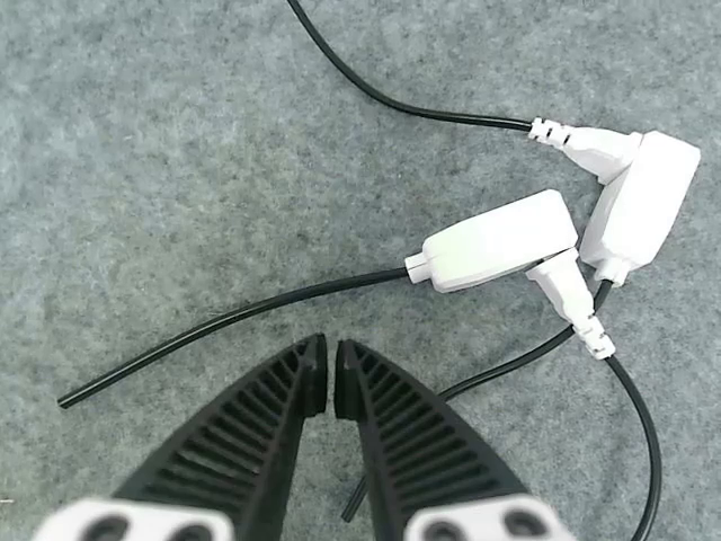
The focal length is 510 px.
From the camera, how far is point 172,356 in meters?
0.176

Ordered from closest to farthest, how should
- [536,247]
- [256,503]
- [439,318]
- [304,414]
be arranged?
[256,503] < [304,414] < [536,247] < [439,318]

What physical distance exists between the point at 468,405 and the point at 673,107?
0.147m

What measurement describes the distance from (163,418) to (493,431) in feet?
0.368

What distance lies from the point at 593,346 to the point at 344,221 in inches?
3.69

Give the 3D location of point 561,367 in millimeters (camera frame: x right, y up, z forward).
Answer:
(73, -36, 182)

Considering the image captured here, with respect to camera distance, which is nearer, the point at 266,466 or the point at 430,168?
the point at 266,466

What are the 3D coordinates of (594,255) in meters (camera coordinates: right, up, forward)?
(0.081, 0.003, 0.175)

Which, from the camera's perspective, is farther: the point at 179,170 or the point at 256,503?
the point at 179,170

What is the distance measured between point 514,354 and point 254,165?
0.386 ft

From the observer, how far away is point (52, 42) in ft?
0.655

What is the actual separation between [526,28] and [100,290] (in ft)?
0.638

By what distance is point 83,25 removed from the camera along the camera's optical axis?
202 millimetres

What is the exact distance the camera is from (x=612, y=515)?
6.80 inches

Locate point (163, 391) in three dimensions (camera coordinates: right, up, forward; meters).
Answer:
(-0.065, -0.043, 0.174)

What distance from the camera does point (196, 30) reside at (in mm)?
203

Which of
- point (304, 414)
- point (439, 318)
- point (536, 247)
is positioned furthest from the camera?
point (439, 318)

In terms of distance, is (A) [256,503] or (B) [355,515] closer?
(A) [256,503]

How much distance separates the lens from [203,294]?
7.12 inches

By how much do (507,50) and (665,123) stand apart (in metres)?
0.070

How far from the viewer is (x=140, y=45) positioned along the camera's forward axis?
200 millimetres

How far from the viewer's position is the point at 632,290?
0.618 feet

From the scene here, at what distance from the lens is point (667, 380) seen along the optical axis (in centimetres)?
18.3
